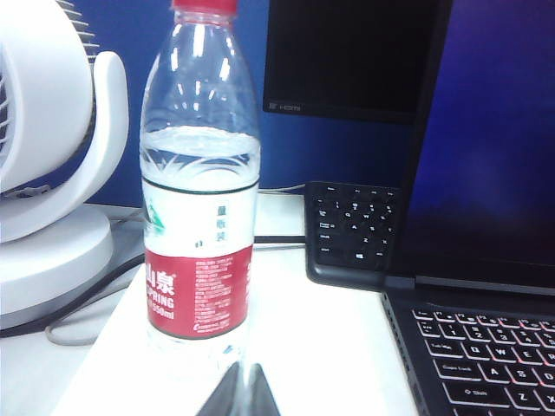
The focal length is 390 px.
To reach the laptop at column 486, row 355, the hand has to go right.
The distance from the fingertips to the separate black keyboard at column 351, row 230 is 12 inches.
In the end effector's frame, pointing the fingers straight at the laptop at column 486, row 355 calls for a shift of 6 inches to the right and 5 inches down.
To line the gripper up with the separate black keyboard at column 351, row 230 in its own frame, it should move 3 inches to the right and 5 inches down.
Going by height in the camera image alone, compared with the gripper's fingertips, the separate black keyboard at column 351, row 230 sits higher.
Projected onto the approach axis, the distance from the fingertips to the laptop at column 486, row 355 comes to 5 inches.
